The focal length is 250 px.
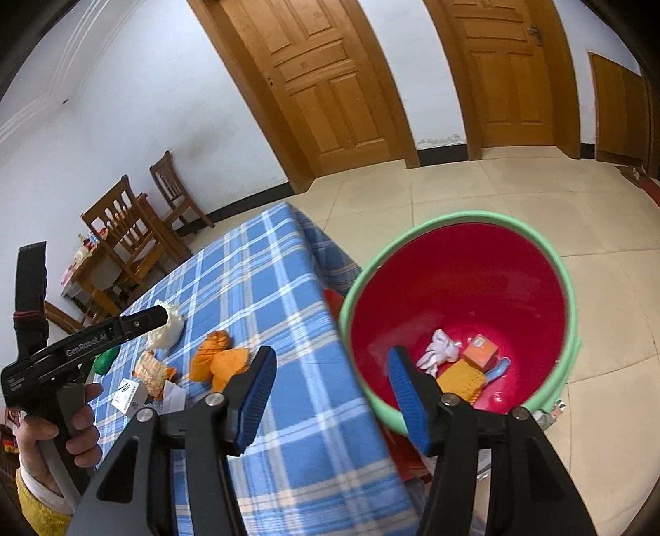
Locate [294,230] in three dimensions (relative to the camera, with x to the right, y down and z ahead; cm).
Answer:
(-5.3, -8.2, 36.1)

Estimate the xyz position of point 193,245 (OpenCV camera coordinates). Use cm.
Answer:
(-134.4, -40.0, 220.9)

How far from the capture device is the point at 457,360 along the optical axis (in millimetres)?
393

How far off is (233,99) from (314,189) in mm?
972

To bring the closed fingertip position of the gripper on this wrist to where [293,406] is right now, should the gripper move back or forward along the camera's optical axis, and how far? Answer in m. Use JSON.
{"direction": "forward", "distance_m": 0.047}

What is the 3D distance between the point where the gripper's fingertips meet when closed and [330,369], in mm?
64

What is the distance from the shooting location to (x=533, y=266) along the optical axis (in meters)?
0.212

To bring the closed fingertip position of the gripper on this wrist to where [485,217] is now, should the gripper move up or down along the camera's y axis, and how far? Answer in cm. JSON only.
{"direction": "up", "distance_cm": 11.4}

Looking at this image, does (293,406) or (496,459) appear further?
(293,406)

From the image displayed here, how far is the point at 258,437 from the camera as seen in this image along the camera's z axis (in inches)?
6.59

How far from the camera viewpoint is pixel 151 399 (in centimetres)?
23.9

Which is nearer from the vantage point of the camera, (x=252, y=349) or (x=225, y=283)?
(x=252, y=349)

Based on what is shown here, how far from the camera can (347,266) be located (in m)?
0.591

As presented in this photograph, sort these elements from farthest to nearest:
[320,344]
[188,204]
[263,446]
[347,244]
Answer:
1. [188,204]
2. [347,244]
3. [320,344]
4. [263,446]

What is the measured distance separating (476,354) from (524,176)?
4.589 feet

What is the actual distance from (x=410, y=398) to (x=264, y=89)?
2.043 m

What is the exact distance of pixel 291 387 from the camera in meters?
0.189

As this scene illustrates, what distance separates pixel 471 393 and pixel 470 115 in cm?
162.7

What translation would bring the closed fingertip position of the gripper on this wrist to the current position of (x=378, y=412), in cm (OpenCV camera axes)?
(3.6, 6.0, 4.5)

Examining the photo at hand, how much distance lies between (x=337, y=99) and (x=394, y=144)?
21.25 inches

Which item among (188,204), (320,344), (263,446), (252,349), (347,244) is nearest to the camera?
(263,446)

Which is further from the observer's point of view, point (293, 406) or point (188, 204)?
point (188, 204)

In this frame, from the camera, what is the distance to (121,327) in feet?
0.414

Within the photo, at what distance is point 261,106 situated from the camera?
1403 millimetres

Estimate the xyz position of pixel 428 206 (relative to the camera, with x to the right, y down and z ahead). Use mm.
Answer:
(507, -413, 1203)

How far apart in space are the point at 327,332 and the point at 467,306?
270mm

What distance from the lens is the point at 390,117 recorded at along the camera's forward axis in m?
1.463
